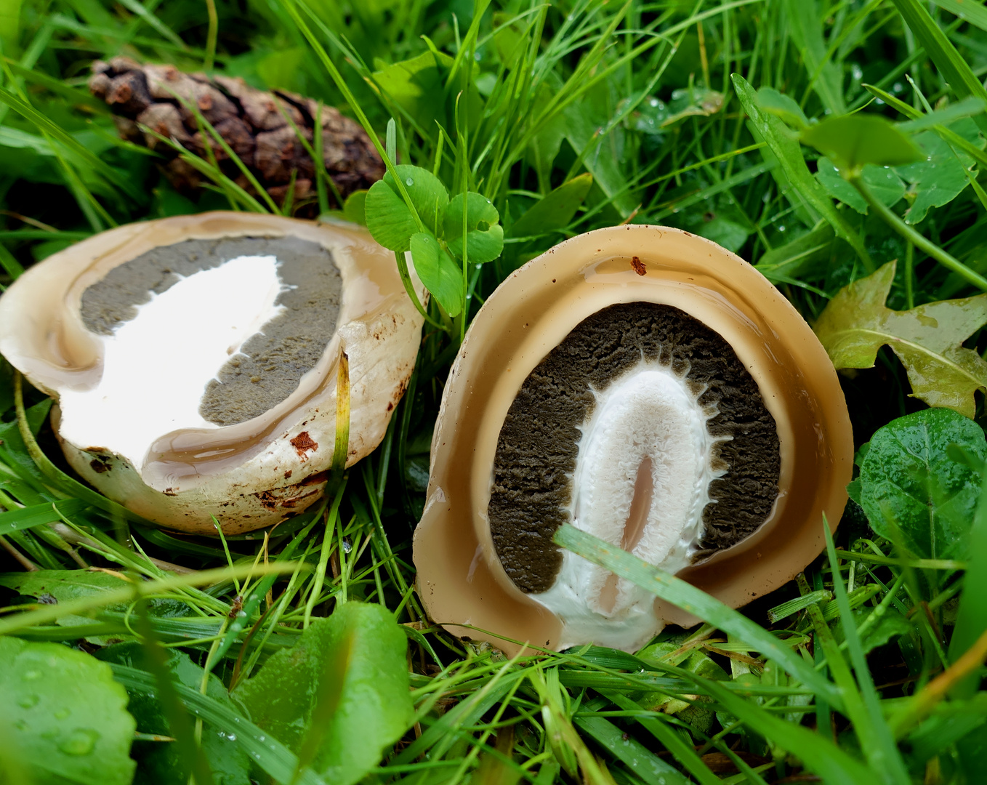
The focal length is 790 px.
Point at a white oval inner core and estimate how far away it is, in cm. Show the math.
Pixel: (634, 501)
Edge pixels: (598, 644), (669, 368)
Size in pixels = sqrt((669 - 598)^2 + (644 - 368)^2) = 285 px
True size ≈ 3.3 cm
Distance = focal length * true size / size in pixels = 790 * 3.3 / 285 = 9.1 cm
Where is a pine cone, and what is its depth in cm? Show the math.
Pixel: (237, 129)
Edge pixels: (89, 85), (383, 174)
Size in pixels = sqrt((383 - 89)^2 + (174 - 85)^2) = 307 px
True size ≈ 4.5 cm
Distance = focal length * true size / size in pixels = 790 * 4.5 / 307 = 11.6 cm
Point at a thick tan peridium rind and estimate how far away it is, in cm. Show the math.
Pixel: (538, 332)
Edge pixels: (416, 530), (813, 335)
Size in pixels = sqrt((813 - 416)^2 + (530 - 335)^2) = 442 px
True size ≈ 4.9 cm
Distance = focal length * true size / size in pixels = 790 * 4.9 / 442 = 8.8 cm
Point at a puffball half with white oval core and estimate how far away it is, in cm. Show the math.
Pixel: (627, 441)
Edge pixels: (422, 598), (796, 314)
Size in pixels = sqrt((796 - 422)^2 + (598 - 314)^2) = 470 px
True size ≈ 5.3 cm
Distance = focal length * true size / size in pixels = 790 * 5.3 / 470 = 8.9 cm
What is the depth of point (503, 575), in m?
0.09
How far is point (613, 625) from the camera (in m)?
0.09
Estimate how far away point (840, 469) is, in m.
0.09
